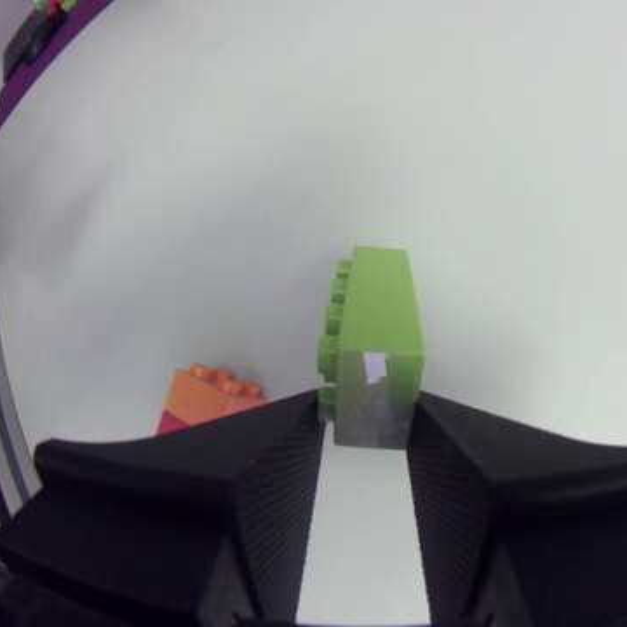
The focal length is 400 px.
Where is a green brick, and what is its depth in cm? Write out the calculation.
Location: (371, 342)
Opposite edges: (320, 343), (424, 350)
Size in pixels = sqrt((424 - 320)^2 + (350 - 343)^2) = 104 px
True size: about 2.9 cm
Depth = focal length * true size / size in pixels = 400 * 2.9 / 104 = 11.2 cm
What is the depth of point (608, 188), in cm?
16.0
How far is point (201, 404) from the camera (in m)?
0.145
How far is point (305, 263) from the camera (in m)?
0.183
